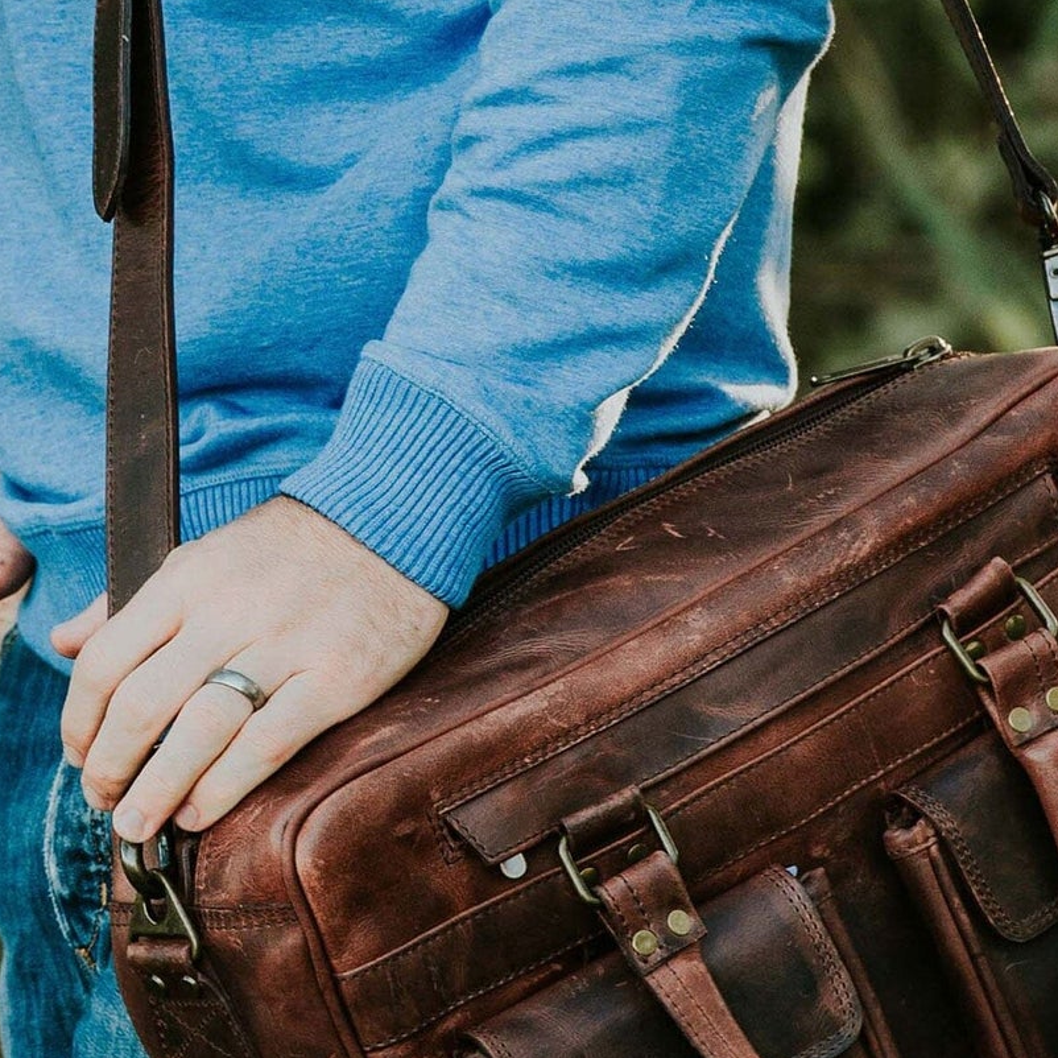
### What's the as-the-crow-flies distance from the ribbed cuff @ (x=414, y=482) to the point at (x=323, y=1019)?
186 mm

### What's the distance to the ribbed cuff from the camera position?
1123 mm

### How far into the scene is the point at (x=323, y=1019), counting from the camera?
1102 mm

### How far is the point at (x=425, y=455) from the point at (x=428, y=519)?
22 mm

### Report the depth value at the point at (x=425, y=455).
1124 mm

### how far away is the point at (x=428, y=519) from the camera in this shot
1128 mm

